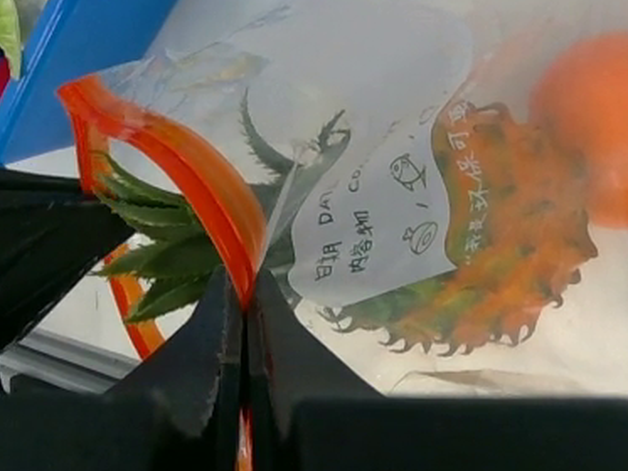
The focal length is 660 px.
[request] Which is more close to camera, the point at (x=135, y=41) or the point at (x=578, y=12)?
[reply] Of the point at (x=135, y=41) and the point at (x=578, y=12), nearest the camera position is the point at (x=578, y=12).
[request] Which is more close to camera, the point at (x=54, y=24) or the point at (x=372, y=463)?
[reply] Of the point at (x=54, y=24) and the point at (x=372, y=463), nearest the camera position is the point at (x=372, y=463).
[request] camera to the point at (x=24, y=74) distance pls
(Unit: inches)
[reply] The camera is separated from the point at (x=24, y=74) by 14.5 inches.
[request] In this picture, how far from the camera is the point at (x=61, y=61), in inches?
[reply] In camera coordinates, the point at (x=61, y=61) has a depth of 15.1 inches.
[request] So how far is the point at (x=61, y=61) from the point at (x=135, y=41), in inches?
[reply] Measured in 3D, the distance from the point at (x=61, y=61) to the point at (x=135, y=41) is 3.1 inches.
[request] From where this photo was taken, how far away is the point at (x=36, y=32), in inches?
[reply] From where the picture was taken, the point at (x=36, y=32) is about 14.1 inches away.
